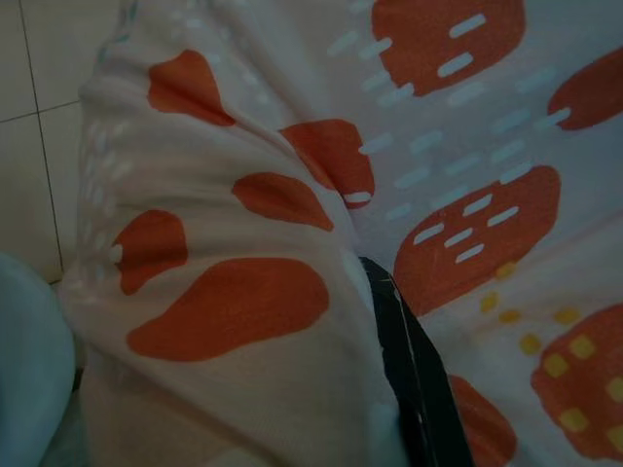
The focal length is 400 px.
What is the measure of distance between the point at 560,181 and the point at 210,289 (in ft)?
0.294

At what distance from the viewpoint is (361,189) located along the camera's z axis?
0.102 m

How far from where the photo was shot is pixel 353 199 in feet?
0.337

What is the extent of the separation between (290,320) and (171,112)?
5.6 cm

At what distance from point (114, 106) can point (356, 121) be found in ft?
0.190

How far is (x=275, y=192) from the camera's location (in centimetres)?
8.2

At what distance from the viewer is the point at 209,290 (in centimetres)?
7.1

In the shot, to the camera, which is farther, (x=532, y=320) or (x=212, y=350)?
(x=532, y=320)

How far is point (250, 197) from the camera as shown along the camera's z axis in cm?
8.1

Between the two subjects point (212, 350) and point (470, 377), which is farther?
point (470, 377)

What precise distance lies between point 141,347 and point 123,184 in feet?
0.130

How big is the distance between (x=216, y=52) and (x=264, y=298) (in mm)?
59

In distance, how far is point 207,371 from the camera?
62 mm

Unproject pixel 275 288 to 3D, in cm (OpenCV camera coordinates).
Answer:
(-0.6, 0.9, 6.8)

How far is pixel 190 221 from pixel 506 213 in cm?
7.9

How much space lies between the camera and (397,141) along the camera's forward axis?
0.097m

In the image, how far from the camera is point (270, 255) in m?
0.073

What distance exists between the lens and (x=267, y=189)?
8.2 cm

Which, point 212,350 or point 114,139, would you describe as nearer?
point 212,350

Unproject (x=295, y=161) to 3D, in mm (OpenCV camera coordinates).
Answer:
(-4, -16, 90)

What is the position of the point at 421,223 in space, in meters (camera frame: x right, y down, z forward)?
(0.029, -0.003, 0.107)
